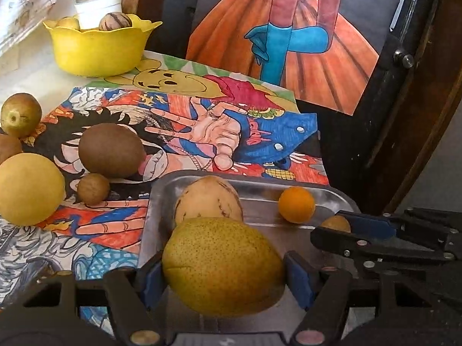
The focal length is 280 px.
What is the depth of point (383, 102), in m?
0.84
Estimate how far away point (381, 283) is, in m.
0.08
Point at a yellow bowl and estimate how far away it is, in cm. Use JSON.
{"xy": [91, 52], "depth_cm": 37.0}
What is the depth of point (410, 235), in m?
0.19
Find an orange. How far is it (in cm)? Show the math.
Position in the image: (296, 202)
Endpoints: (280, 196), (313, 213)
Apparent size = sqrt((313 - 280)^2 + (213 - 196)^2) = 37 px
Actual size ≈ 3.3 cm
Distance = focal length * actual size / apparent size = 280 * 3.3 / 37 = 25.0 cm
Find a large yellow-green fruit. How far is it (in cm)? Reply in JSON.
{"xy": [224, 269], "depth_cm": 11.9}
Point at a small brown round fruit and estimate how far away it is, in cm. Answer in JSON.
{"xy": [93, 187], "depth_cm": 21.1}
